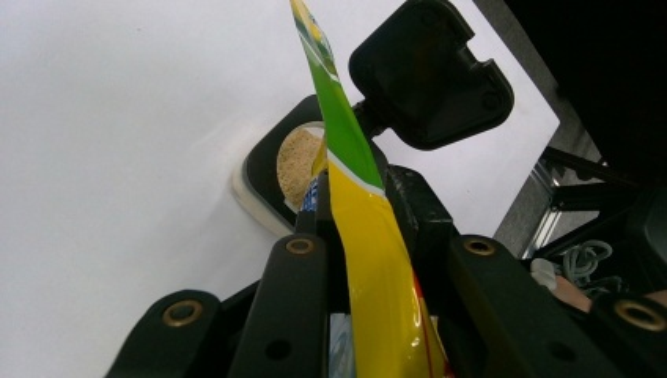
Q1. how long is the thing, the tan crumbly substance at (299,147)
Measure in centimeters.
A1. Approximately 4 cm.

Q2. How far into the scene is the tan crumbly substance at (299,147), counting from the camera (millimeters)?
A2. Approximately 195 mm.

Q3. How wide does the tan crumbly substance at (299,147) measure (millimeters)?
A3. Approximately 20 mm.

